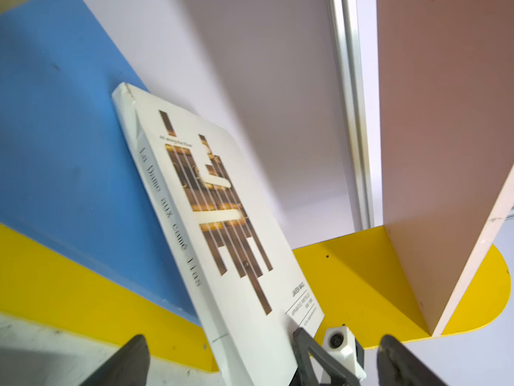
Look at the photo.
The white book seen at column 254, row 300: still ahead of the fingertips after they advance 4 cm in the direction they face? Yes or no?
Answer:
Yes.
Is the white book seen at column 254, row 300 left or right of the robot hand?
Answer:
Left.
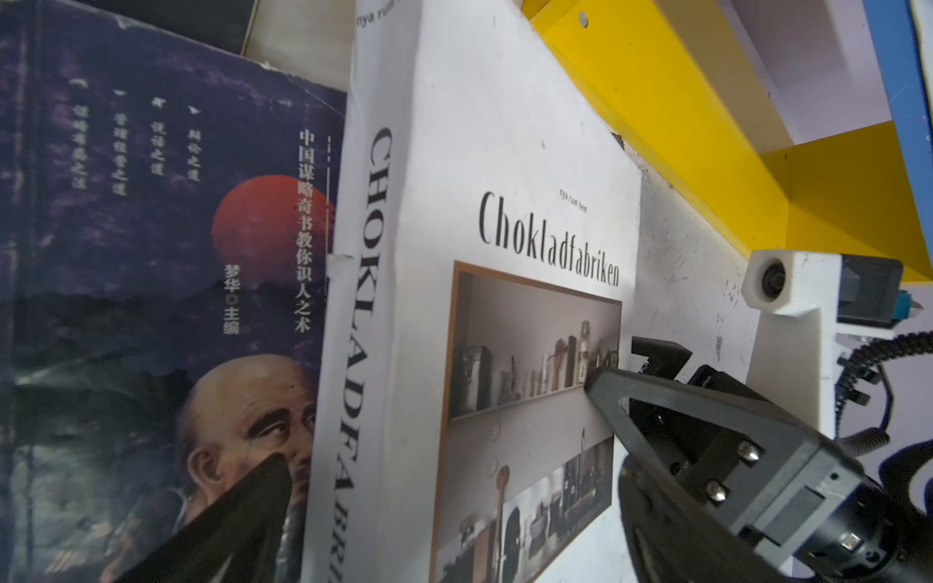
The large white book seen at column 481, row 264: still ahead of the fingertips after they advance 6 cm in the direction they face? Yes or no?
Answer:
No.
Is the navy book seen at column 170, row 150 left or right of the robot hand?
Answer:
Left.
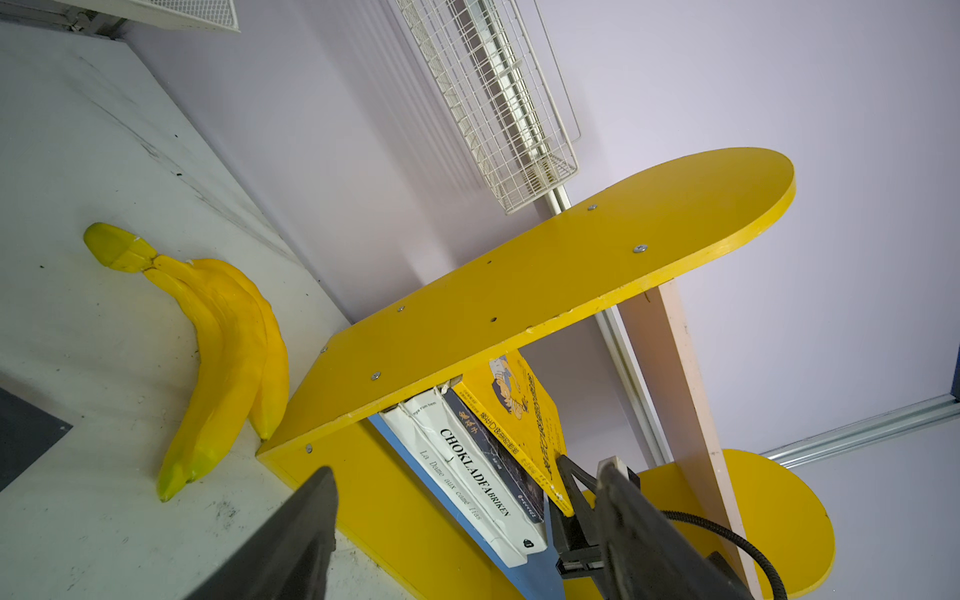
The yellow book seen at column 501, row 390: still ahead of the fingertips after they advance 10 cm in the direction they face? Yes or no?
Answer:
Yes.
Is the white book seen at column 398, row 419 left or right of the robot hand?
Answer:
Left.
